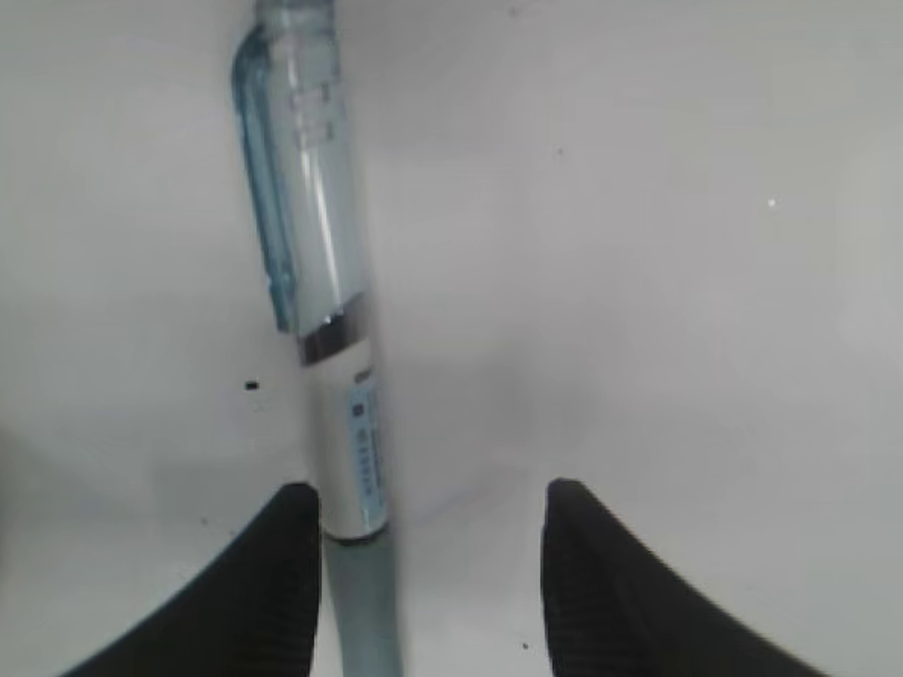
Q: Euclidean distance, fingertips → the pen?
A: 0.066 m.
